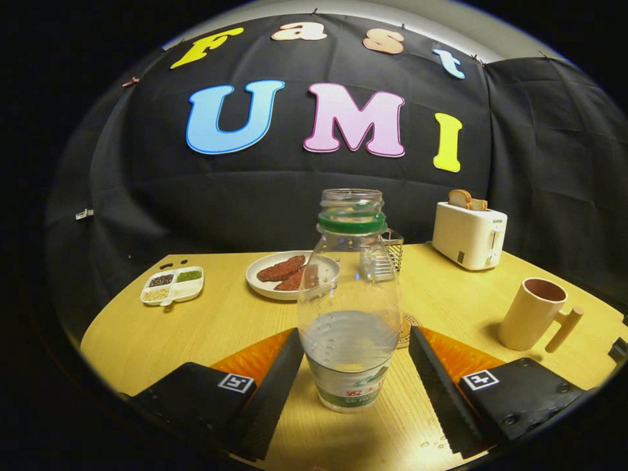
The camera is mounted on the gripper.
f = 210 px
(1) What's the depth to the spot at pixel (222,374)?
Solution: Approximately 7.3cm.
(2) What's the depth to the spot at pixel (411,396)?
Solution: Approximately 13.6cm.
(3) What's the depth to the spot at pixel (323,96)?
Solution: Approximately 55.4cm.
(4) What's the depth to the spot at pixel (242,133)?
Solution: Approximately 54.9cm.
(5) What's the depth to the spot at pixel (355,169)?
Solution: Approximately 63.6cm.
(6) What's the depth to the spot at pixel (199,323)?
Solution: Approximately 28.7cm.
